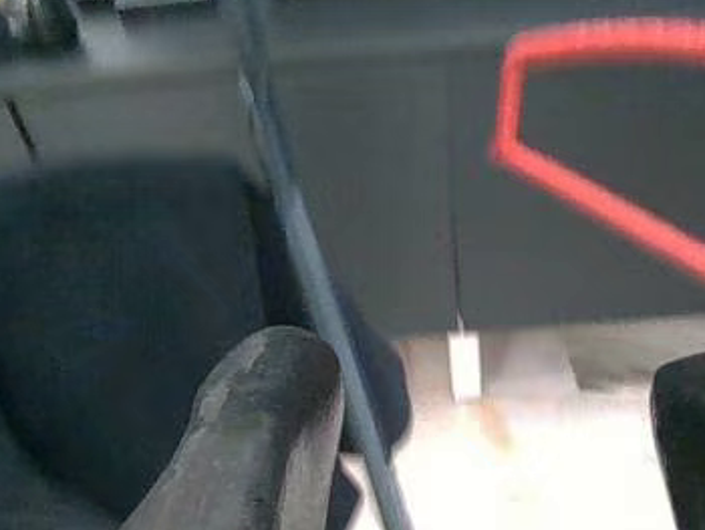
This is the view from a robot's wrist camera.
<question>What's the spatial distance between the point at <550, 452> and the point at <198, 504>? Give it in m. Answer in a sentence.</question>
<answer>The point at <198, 504> lies at a distance from the point at <550, 452> of about 1.03 metres.</answer>
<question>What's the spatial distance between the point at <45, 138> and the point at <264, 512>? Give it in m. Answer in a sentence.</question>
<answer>The point at <264, 512> lies at a distance from the point at <45, 138> of about 0.80 metres.</answer>
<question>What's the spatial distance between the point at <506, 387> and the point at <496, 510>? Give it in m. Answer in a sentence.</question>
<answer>The point at <496, 510> lies at a distance from the point at <506, 387> of about 0.21 metres.</answer>
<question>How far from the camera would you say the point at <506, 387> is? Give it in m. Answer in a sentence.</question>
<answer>Relative to the camera, the point at <506, 387> sits at a depth of 1.13 metres.</answer>
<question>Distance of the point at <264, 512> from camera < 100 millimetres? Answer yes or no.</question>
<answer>Yes.</answer>
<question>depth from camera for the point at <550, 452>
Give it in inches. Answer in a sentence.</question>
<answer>Looking through the camera, the point at <550, 452> is about 41 inches away.</answer>
